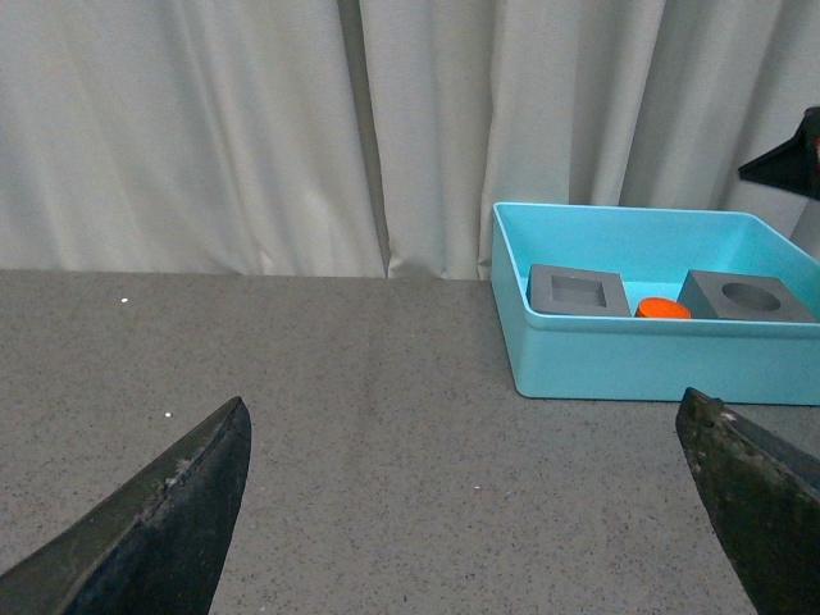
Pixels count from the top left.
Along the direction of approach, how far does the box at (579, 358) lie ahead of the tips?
approximately 11.4 inches
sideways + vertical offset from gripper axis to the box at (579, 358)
5.5 inches right, 7.5 inches down
